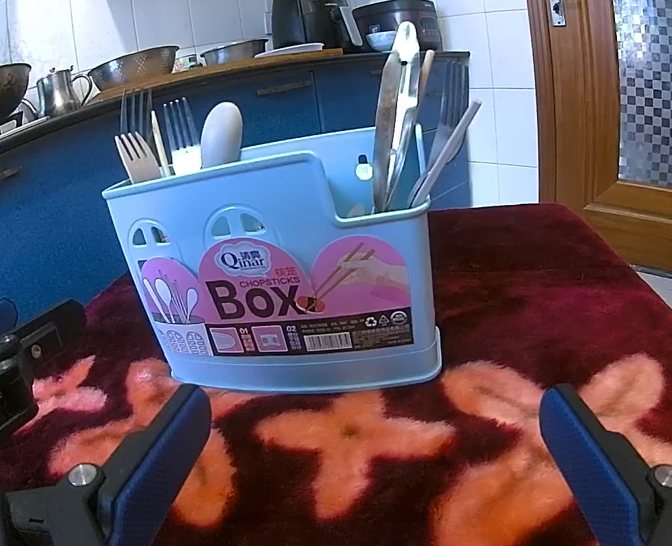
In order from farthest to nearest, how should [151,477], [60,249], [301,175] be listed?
1. [60,249]
2. [301,175]
3. [151,477]

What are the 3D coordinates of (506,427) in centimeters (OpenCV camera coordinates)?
(8.6, 8.0, 18.9)

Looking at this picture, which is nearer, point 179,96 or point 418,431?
point 418,431

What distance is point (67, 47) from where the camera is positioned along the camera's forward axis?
0.87 meters

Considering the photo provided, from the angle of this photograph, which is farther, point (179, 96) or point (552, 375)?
point (179, 96)

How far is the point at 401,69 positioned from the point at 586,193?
140.6 centimetres

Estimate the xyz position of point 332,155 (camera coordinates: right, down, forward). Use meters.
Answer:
(-0.003, -0.072, 0.251)

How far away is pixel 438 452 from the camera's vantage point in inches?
7.24

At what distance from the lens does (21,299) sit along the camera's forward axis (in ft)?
1.81

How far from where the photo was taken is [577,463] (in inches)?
2.96

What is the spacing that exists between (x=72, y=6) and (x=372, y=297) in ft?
4.17

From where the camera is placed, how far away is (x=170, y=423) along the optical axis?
0.291ft

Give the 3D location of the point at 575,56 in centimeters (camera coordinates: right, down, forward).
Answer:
(80.5, -74.8, 110.9)

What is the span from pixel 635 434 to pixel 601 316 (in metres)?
0.12

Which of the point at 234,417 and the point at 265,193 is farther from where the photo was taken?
the point at 234,417

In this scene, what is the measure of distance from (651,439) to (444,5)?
1662 mm

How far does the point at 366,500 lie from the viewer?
0.17 metres

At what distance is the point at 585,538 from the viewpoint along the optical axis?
116mm

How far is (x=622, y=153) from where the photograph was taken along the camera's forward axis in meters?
1.15

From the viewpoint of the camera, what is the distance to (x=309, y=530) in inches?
6.06

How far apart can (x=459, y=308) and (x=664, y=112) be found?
4.333ft

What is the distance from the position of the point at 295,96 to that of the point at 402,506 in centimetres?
90.9

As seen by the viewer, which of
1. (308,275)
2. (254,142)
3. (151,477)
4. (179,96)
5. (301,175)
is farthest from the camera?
(254,142)
